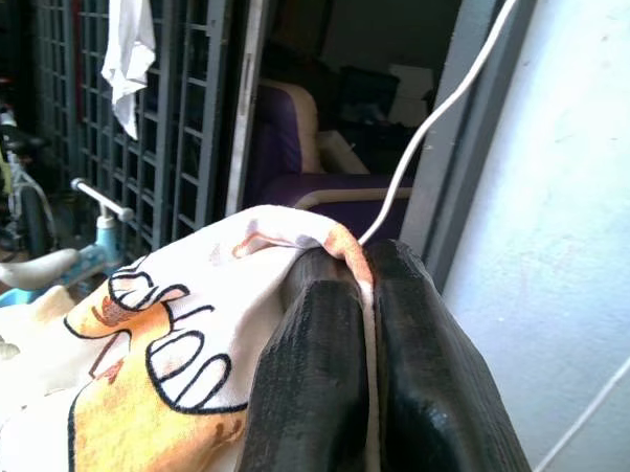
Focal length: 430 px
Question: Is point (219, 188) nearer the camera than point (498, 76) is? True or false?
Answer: false

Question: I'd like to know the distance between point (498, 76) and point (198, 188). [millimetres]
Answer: Roughly 867 millimeters in a straight line.

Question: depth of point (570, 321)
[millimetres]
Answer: 593 millimeters or so.

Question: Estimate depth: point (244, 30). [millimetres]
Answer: Estimated at 1104 millimeters.

